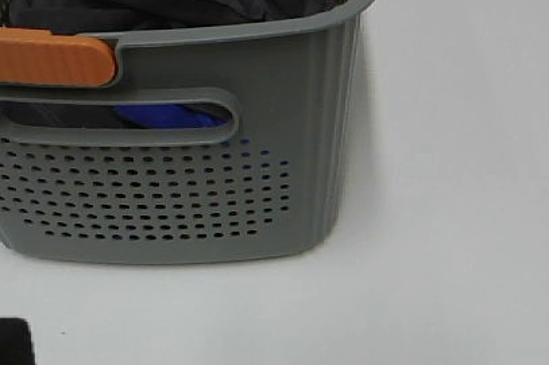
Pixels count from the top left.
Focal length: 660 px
how far the basket at (169, 183) from gripper fingers
Use metres.
About 0.258 m.

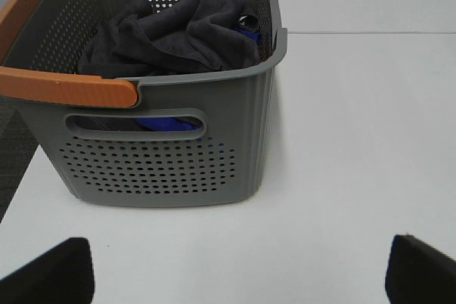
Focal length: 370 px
how far the orange bar at (69, 87) from gripper fingers
Use metres.
About 0.229 m.

